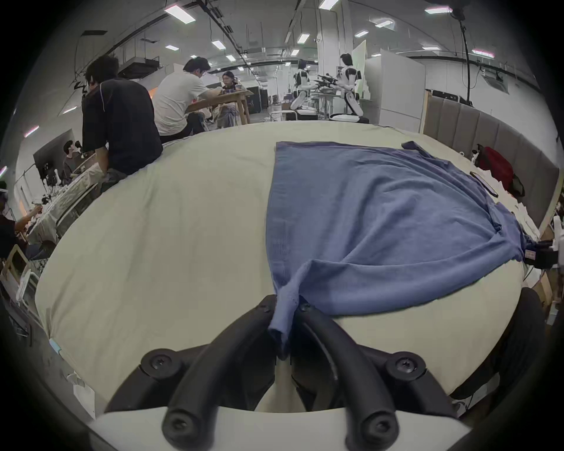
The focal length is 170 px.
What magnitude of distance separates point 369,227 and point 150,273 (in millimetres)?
263

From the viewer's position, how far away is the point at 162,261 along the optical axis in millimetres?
167

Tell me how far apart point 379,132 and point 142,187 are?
1.028 m

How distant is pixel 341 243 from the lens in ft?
0.527

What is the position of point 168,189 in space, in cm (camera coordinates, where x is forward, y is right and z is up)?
(31.3, -25.5, 8.2)

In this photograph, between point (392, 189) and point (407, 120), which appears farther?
point (407, 120)

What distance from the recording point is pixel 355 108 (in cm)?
226.9

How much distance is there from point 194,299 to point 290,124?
34.21 inches

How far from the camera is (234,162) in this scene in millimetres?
382

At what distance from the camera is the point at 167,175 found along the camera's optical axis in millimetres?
388

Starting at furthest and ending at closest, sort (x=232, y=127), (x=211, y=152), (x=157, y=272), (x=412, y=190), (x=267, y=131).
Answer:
(x=232, y=127) → (x=267, y=131) → (x=211, y=152) → (x=412, y=190) → (x=157, y=272)

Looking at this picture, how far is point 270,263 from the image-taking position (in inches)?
6.40

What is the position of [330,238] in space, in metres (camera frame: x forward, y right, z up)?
(0.170, 0.050, -0.013)

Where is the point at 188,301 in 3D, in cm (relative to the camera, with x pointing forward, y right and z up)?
(13.3, -8.9, -7.2)

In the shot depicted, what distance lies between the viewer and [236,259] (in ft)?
0.553

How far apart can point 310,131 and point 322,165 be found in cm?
40.7

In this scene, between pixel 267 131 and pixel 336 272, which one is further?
pixel 267 131

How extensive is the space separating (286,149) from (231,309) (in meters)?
0.373

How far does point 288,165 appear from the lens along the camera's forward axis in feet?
1.054

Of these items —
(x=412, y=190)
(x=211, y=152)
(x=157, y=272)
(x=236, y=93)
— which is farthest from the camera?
(x=236, y=93)

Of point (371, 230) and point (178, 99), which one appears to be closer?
point (371, 230)

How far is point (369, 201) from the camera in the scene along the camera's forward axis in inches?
8.12
